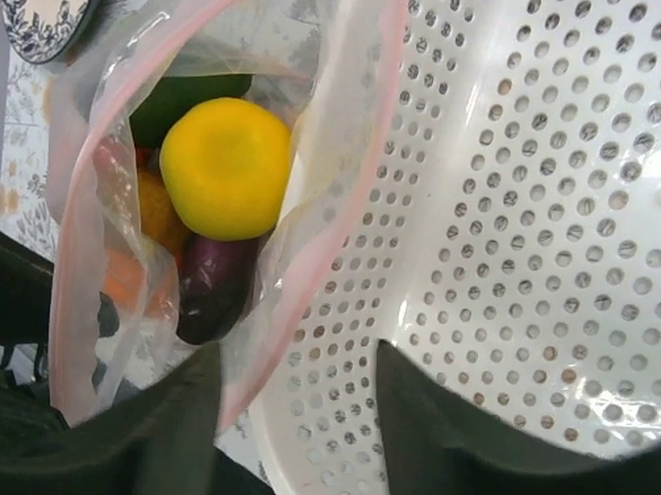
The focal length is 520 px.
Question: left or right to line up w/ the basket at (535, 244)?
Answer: Right.

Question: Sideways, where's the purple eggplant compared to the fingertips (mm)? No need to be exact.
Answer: Left by 51 mm.

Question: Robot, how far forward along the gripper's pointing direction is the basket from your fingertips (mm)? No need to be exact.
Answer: About 85 mm.

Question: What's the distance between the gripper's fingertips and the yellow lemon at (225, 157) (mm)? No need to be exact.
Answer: About 144 mm.

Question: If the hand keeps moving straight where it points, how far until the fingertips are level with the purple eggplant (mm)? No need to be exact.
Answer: About 122 mm.

